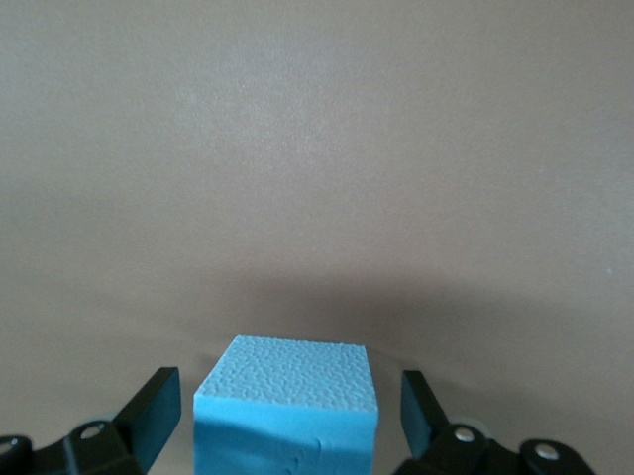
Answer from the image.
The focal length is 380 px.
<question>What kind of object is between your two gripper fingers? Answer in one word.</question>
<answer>Block</answer>
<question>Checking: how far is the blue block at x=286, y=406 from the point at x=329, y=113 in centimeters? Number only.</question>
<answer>12.2</answer>
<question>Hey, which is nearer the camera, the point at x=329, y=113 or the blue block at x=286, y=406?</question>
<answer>blue block at x=286, y=406</answer>
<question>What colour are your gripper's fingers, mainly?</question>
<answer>Your gripper's fingers are mainly black.</answer>
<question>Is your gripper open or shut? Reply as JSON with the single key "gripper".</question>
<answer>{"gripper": "open"}</answer>
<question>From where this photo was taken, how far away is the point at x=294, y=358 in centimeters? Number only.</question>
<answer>15.9</answer>
